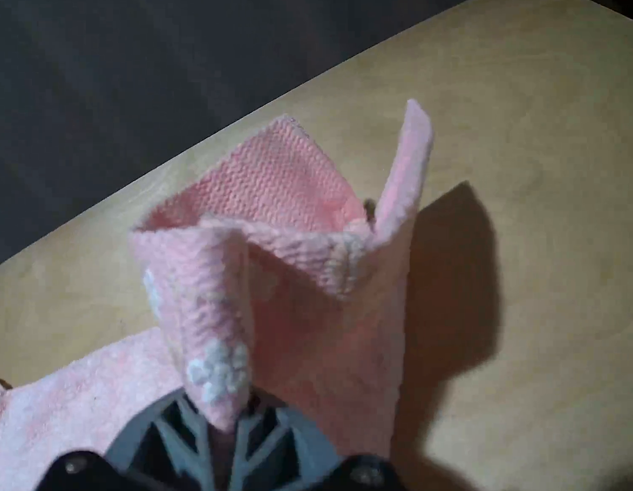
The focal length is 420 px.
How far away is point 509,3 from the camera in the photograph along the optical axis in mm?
336

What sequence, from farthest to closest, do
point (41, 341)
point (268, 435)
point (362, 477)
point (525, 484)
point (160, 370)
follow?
point (41, 341) → point (160, 370) → point (525, 484) → point (268, 435) → point (362, 477)

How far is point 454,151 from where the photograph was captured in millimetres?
247

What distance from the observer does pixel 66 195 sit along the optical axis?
0.909 metres

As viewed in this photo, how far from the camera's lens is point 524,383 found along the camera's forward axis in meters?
0.155

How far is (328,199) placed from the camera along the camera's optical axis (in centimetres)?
21.6

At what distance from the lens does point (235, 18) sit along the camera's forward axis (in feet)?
2.533

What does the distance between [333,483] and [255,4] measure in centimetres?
86.3

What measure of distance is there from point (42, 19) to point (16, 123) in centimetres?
24.1

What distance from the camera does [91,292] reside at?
0.946ft

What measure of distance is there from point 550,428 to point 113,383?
7.79 inches

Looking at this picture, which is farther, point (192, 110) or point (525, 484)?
point (192, 110)

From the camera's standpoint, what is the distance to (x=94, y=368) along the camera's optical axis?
8.16 inches

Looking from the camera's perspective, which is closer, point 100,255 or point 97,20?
point 100,255

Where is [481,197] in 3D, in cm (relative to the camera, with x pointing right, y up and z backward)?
(8.3, 2.4, -22.0)

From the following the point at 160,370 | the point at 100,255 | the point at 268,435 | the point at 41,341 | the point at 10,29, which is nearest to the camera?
the point at 268,435

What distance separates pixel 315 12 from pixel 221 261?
0.842 meters

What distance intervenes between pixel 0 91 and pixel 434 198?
0.910 m

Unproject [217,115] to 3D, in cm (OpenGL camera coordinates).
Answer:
(-20.9, 29.1, -89.0)

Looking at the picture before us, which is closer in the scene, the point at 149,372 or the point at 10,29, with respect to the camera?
the point at 149,372

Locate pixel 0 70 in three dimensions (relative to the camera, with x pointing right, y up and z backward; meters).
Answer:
(-0.624, 0.369, -0.694)

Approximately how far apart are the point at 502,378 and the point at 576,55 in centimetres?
22.3

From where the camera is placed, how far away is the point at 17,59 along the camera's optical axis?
27.32 inches
